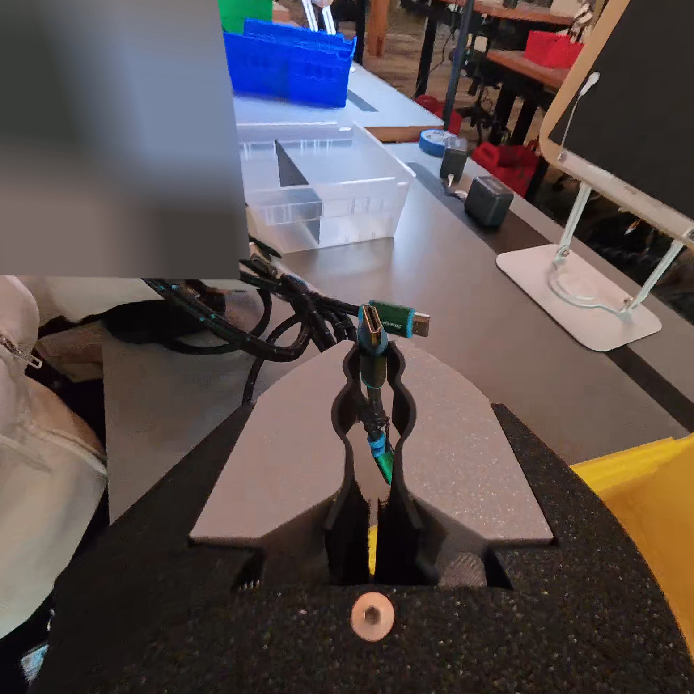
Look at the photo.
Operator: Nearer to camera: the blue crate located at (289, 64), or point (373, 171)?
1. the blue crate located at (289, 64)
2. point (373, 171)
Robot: 2
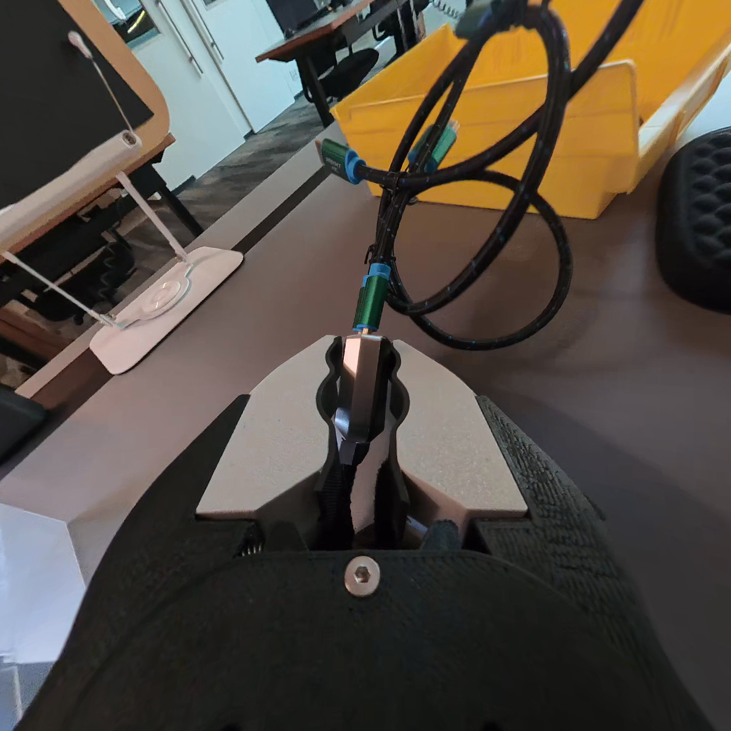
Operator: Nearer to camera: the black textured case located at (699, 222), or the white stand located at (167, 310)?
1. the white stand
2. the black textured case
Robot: 2
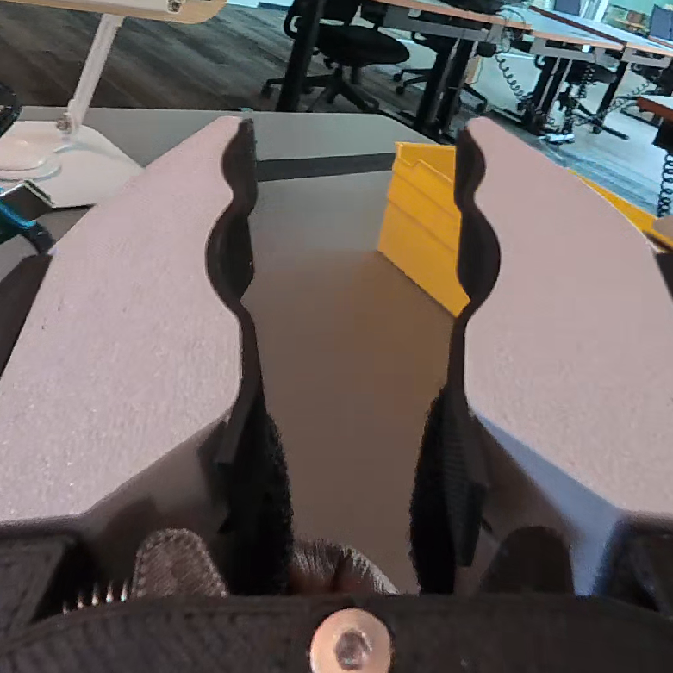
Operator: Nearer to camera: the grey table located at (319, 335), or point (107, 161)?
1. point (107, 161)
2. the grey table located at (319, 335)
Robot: 2
